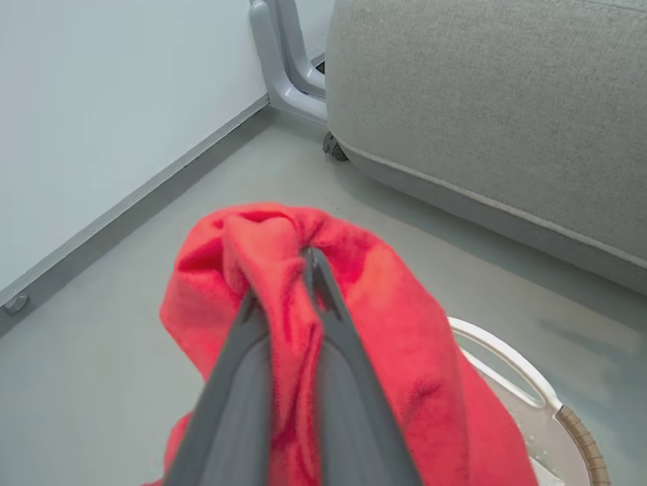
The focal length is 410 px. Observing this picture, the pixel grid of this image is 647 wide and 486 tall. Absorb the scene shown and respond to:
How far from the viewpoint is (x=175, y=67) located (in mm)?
598

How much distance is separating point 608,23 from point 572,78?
0.151ft

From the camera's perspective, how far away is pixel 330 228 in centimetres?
10.7

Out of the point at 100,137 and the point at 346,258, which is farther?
the point at 100,137

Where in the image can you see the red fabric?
(414, 369)

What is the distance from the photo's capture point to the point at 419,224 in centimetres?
63.9

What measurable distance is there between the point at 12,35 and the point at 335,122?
1.341 feet

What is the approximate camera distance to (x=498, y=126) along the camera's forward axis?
423 mm

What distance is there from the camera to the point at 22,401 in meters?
0.50

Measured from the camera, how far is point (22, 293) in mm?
600

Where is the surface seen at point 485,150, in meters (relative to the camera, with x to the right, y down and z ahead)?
(0.173, -0.099, 0.451)

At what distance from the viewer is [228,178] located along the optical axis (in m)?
0.74

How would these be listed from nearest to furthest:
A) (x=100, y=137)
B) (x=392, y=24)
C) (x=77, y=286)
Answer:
(x=392, y=24) → (x=100, y=137) → (x=77, y=286)

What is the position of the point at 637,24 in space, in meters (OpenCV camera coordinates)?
(0.245, -0.170, 0.328)

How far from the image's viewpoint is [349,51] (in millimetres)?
487

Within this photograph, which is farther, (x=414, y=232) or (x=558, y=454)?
(x=414, y=232)

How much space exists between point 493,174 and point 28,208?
58.8cm

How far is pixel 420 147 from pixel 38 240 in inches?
21.11
